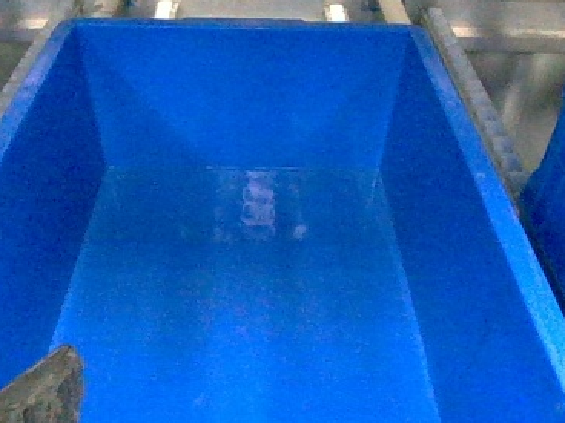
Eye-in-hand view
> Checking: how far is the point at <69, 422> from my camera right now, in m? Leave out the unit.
0.09
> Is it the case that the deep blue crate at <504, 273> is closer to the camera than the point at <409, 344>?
yes
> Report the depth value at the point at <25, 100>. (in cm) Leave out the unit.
49
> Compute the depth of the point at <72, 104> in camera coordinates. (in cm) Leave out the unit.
60
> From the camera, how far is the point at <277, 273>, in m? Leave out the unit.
0.59
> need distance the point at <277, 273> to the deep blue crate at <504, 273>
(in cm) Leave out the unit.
26
